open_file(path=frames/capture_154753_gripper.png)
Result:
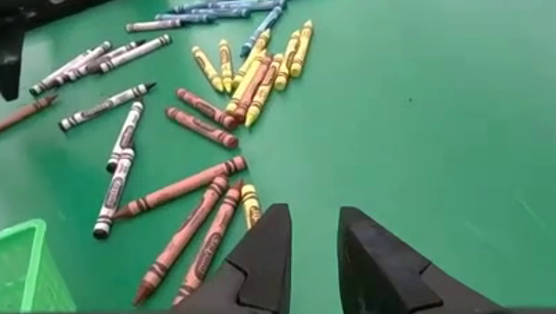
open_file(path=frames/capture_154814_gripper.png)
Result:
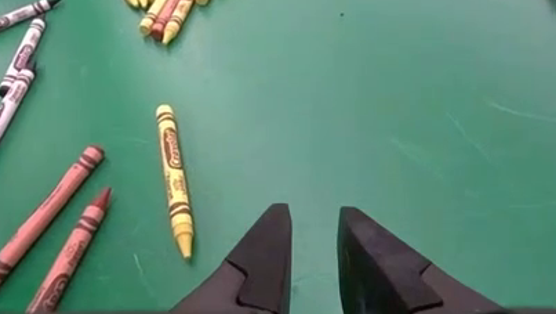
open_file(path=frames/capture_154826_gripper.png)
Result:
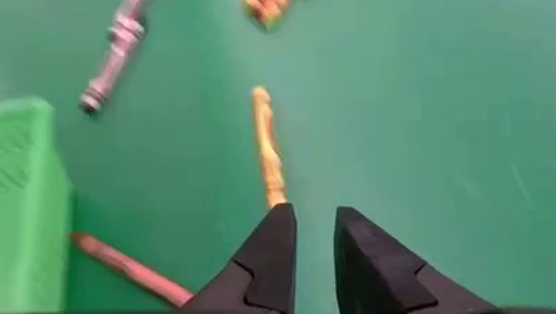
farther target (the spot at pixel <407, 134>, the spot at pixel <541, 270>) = The spot at pixel <407, 134>
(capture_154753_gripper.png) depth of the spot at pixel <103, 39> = 550 mm
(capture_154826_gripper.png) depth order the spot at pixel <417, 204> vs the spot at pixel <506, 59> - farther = The spot at pixel <506, 59>
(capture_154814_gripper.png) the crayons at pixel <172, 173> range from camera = 217 mm
